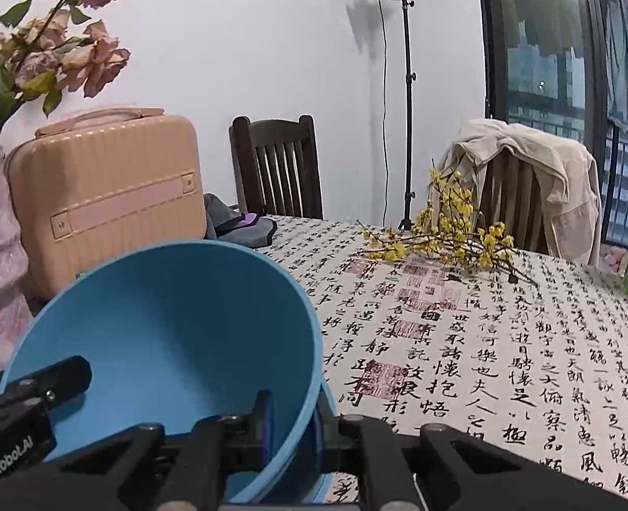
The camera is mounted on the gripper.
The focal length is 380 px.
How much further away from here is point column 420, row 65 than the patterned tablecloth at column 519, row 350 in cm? 131.1 cm
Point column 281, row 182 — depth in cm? 117.3 cm
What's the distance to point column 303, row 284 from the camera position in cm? 52.8 cm
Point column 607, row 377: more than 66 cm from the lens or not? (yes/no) no
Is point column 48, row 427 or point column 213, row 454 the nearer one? point column 213, row 454
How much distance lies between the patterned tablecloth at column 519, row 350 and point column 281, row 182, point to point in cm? 93.0 cm
